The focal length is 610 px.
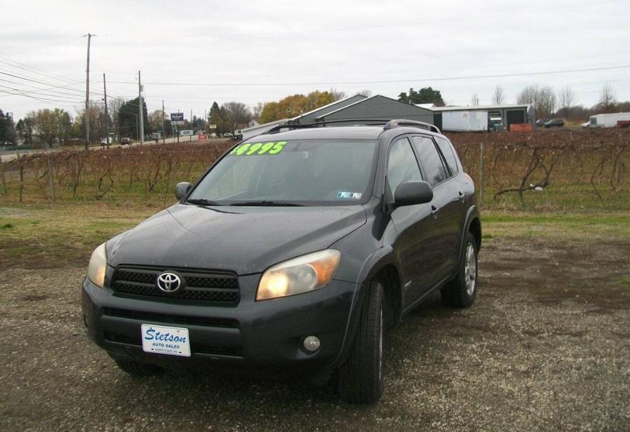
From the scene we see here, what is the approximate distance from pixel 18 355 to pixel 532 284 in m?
4.94

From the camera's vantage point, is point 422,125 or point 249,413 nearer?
point 249,413

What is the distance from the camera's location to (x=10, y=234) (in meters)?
10.4

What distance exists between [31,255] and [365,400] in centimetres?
650

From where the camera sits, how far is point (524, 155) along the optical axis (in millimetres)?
20297

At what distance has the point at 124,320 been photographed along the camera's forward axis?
10.7 ft

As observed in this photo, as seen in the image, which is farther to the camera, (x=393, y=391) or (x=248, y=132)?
(x=248, y=132)

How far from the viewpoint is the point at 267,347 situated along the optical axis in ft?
10.0

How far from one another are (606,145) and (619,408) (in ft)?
44.2

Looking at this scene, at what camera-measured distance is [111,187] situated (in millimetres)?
21312

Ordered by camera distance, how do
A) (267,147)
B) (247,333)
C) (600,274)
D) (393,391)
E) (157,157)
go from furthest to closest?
(157,157) → (600,274) → (267,147) → (393,391) → (247,333)

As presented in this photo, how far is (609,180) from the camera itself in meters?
17.2

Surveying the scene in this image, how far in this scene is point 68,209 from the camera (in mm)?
16781

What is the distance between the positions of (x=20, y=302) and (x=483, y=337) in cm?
437

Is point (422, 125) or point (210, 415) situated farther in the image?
point (422, 125)

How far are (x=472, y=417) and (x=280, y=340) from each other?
119 cm

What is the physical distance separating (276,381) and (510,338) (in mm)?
2202

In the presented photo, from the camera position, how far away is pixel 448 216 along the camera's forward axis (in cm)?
513

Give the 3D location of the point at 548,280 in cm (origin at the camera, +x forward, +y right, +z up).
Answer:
(672, 257, -71)

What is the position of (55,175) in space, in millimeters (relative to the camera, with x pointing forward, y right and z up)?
(23172, -9833, 1544)

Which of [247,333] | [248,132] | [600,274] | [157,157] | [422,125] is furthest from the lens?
[248,132]

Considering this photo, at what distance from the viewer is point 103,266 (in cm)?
351

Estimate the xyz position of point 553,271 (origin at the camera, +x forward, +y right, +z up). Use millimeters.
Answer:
(7184, 2792, -654)
